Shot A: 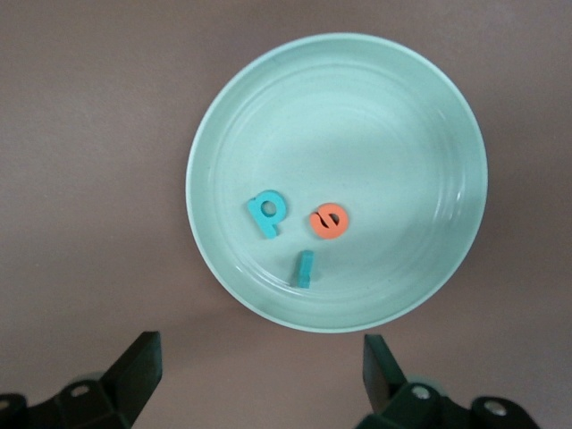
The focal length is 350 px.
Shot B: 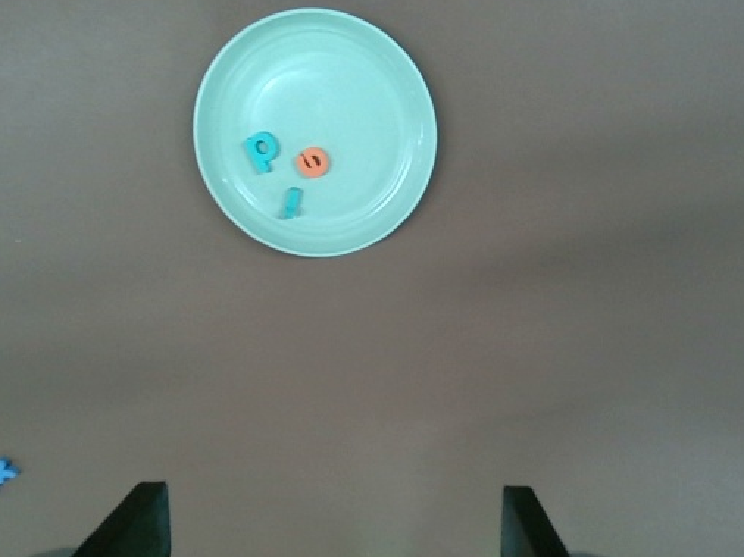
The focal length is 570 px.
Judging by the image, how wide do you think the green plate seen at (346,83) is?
0.198 m

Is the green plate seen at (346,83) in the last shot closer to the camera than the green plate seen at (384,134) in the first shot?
no

